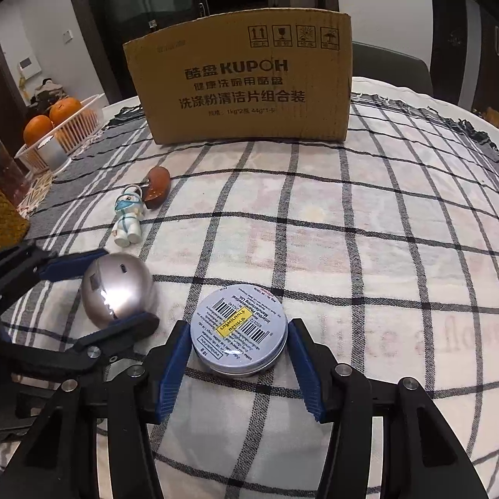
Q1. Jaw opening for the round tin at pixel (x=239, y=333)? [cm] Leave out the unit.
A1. 4.8

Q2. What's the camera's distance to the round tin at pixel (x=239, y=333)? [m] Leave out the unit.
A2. 0.109

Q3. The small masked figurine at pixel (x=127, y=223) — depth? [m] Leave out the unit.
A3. 0.176

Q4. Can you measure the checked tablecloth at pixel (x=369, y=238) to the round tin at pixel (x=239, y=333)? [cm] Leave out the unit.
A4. 11.6

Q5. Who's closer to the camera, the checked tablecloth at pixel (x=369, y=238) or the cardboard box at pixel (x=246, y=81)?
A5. checked tablecloth

